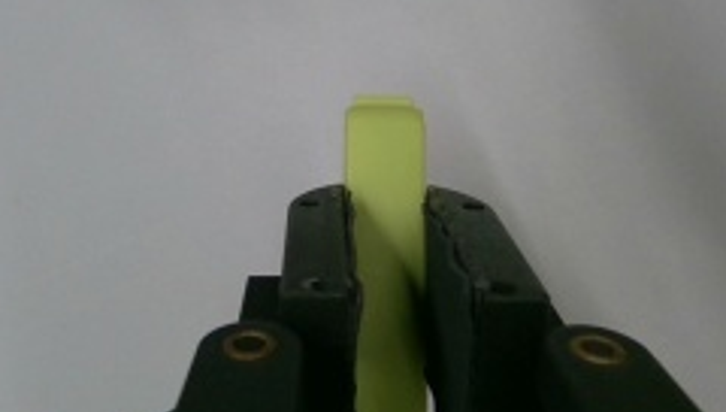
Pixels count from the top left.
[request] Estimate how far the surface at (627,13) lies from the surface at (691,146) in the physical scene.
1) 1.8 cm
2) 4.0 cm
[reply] 2
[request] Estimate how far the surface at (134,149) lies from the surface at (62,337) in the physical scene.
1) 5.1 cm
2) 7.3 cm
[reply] 1
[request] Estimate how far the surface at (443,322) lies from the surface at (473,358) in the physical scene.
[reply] 1.1 cm.
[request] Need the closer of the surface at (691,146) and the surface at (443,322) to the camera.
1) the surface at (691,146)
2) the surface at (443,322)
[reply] 2
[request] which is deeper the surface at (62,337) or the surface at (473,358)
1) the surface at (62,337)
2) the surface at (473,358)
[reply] 1
